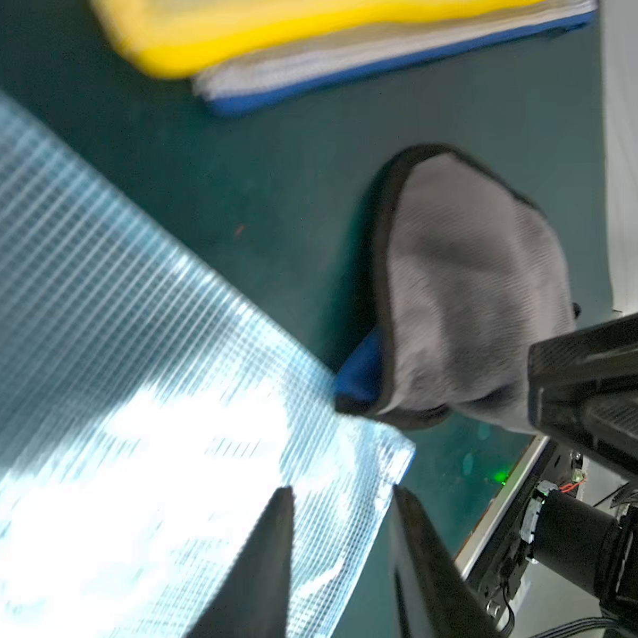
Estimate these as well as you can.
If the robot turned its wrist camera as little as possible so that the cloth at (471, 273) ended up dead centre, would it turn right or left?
right
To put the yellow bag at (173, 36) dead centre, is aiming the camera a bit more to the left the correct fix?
yes
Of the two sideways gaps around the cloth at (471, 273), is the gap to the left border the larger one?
yes
